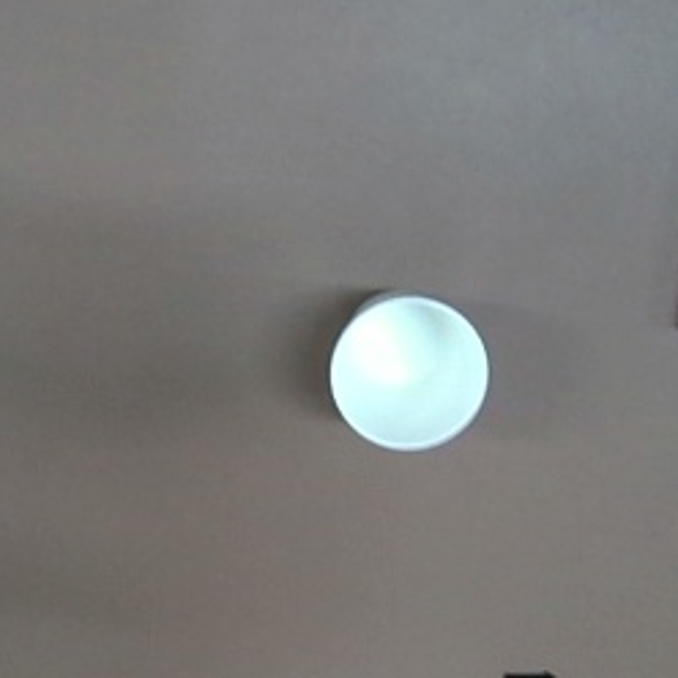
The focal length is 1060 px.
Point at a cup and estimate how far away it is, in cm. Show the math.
Pixel: (408, 373)
Opposite edges: (344, 329), (474, 416)
Apparent size = √((474 - 344)² + (416 - 329)²) = 156 px
Actual size ≈ 8.5 cm
Distance from the camera = focal length · actual size / apparent size = 1060 · 8.5 / 156 = 57.8 cm
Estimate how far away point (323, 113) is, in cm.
58.0
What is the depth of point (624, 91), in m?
0.568
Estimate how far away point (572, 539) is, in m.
0.613
